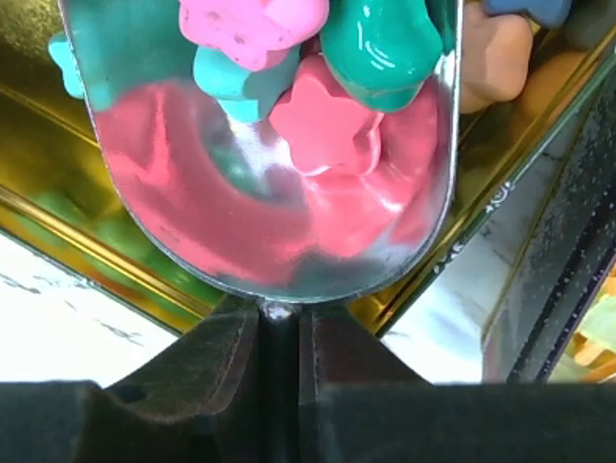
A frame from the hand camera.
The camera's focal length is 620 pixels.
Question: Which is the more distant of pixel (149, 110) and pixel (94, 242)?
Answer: pixel (94, 242)

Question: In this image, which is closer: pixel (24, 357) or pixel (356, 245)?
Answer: pixel (356, 245)

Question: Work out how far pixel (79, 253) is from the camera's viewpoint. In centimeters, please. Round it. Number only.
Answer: 15

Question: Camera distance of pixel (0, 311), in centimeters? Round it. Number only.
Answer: 25

